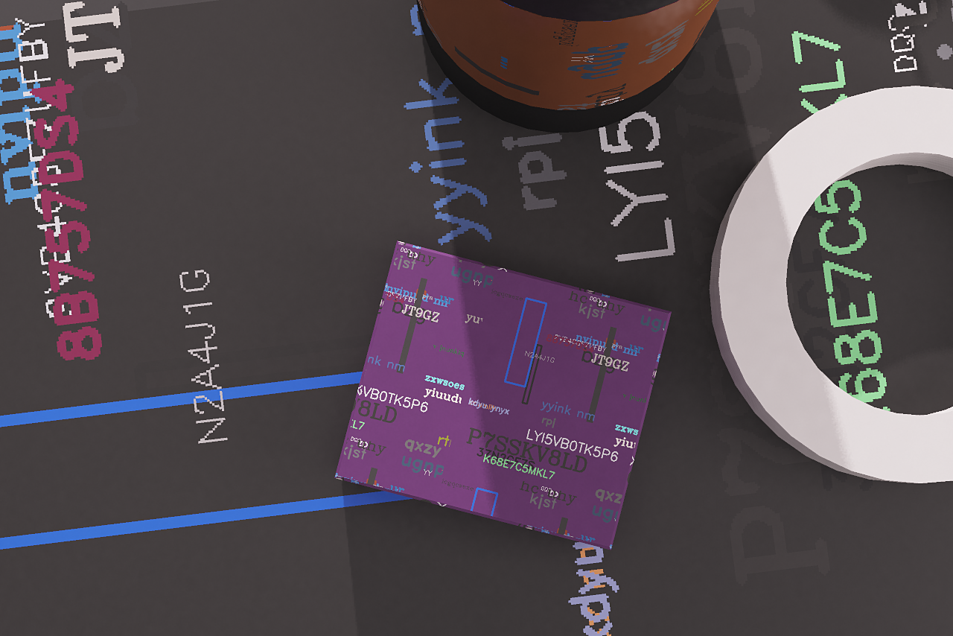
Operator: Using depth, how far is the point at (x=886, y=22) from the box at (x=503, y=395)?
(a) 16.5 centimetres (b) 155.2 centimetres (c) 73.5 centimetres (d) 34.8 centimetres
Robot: (a)
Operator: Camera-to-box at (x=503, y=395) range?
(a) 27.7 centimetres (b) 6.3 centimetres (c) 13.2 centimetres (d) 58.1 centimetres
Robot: (d)
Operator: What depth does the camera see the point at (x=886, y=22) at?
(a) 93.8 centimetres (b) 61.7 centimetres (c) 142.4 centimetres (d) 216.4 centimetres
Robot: (b)
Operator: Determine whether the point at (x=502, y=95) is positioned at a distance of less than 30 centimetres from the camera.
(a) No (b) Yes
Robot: (a)
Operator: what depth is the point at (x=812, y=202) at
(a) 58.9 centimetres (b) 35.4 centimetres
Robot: (a)
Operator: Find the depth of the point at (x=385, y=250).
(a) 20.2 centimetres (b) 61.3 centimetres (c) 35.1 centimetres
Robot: (b)
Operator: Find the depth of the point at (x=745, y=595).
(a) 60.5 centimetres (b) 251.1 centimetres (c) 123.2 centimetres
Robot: (a)
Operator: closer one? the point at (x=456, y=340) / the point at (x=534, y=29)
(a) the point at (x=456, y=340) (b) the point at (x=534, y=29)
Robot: (b)
